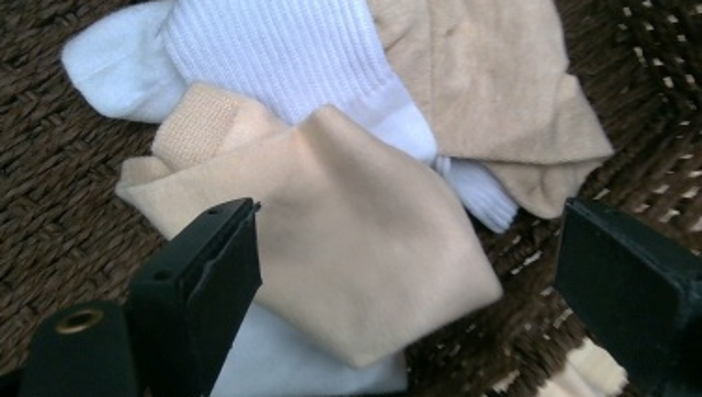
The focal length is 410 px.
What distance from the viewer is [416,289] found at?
4.97 inches

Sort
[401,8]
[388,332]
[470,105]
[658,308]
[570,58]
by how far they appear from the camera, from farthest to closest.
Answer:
[570,58] > [470,105] > [401,8] > [388,332] > [658,308]

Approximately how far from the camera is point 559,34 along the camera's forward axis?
168 millimetres

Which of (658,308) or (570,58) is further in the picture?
(570,58)

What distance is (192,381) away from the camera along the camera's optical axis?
0.068 m

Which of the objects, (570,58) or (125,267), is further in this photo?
(570,58)

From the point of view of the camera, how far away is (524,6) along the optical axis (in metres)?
0.164

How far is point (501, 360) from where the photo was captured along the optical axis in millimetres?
138

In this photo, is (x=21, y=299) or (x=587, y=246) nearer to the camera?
(x=587, y=246)

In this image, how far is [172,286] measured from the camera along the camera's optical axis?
0.208 ft

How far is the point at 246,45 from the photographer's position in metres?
0.138

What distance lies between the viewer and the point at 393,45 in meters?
0.150

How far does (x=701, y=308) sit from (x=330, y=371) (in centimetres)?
11.6

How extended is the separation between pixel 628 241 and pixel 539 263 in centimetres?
12.5

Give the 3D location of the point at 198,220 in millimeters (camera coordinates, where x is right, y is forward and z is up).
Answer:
(-32, 85, -5)

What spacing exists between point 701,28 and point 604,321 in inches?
7.06

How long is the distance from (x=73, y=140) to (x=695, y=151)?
0.253m

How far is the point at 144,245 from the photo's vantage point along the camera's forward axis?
154mm

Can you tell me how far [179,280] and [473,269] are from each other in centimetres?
9.1

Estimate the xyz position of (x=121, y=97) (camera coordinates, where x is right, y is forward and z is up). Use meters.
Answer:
(-0.079, 0.142, 0.035)

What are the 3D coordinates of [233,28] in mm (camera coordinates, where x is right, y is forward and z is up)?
(-39, 136, 57)

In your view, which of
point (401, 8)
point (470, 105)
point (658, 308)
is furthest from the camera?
point (470, 105)
